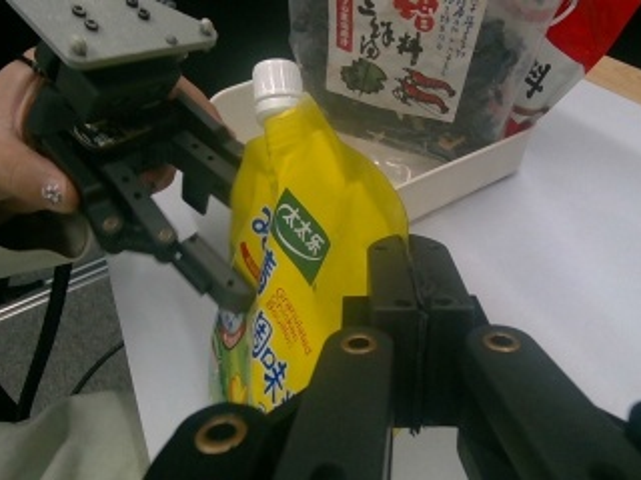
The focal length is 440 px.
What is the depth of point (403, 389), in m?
0.08
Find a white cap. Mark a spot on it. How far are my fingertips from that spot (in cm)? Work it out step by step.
Where the fingertips would meet: pixel (402, 273), depth ≈ 11.2 cm
White cap: pixel (279, 85), depth ≈ 16.2 cm
Forward = object depth − fingertip depth = 16.2 − 11.2 = 5.0 cm
Right of the fingertips ≈ -4.2 cm
Down from the fingertips ≈ -6.7 cm
Distance = √(forward² + right² + down²) = √(5.0² + (-4.2)² + (-6.7)²) = 9.4 cm
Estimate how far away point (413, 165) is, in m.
0.36
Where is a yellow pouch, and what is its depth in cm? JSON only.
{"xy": [317, 205], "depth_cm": 13.1}
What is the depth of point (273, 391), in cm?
15.2
